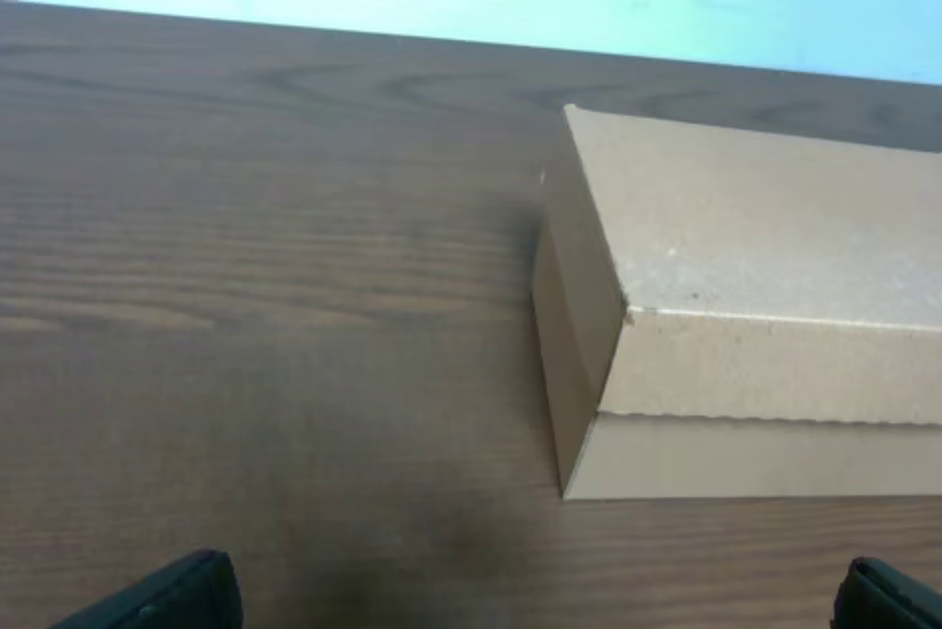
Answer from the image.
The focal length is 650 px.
Left or right: where is the box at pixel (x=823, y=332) relative to the jaws?
Answer:
That's right.
From the camera, how far is the box?
Answer:
I'd say 7.7 inches.
